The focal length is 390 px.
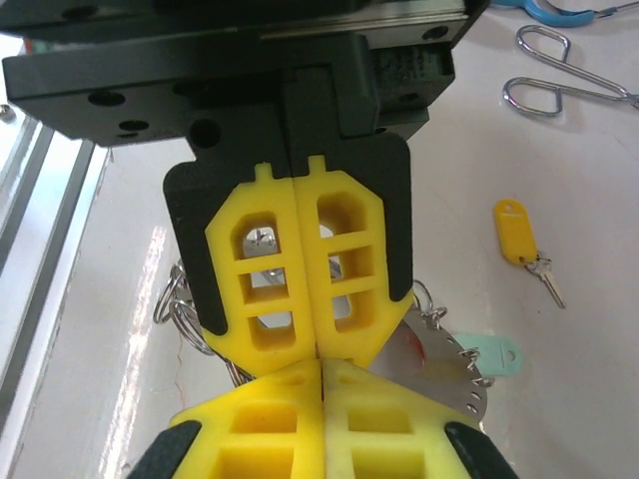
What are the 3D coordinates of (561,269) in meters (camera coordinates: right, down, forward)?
(0.157, 0.020, 0.250)

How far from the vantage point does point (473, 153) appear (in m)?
0.282

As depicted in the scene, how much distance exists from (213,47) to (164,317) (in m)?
0.181

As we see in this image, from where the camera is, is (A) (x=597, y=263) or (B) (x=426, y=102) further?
(A) (x=597, y=263)

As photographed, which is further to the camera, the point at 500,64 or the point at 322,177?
the point at 500,64

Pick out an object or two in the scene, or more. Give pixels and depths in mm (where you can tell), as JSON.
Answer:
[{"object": "keyring", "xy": [180, 309]}, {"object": "yellow-headed key", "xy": [519, 239], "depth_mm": 251}, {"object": "perforated silver plate", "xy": [444, 374]}, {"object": "teal tag", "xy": [494, 351], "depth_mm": 226}]

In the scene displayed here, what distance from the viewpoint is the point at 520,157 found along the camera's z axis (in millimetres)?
284

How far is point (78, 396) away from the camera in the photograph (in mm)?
202

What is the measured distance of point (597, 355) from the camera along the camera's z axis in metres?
0.230

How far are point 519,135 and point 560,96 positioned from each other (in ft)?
0.184

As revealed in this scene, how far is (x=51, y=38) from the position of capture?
0.070 meters

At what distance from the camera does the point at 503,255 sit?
25.1 centimetres

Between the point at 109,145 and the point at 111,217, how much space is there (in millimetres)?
167

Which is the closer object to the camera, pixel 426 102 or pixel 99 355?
pixel 426 102

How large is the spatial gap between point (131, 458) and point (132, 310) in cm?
7.5

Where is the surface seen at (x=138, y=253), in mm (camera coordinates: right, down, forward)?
(-108, 9, 235)

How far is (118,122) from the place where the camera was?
85 mm

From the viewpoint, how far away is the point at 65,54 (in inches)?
2.76
